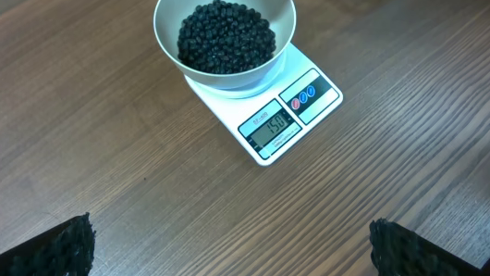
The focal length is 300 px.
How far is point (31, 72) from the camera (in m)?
0.45
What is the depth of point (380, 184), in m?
0.38
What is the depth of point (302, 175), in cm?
38.7
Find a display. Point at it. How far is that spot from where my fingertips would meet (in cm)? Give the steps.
Where the fingertips would meet: at (236, 234), depth ≈ 9.5 cm
Display: at (276, 123), depth ≈ 39.2 cm
Ahead = object depth - fingertip depth = 39.2 - 9.5 = 29.7 cm
Right of the fingertips ≈ 4.9 cm
Down from the fingertips ≈ -3.9 cm
Straight-line distance = √(ahead² + right² + down²) = √(29.7² + 4.9² + (-3.9)²) = 30.4 cm
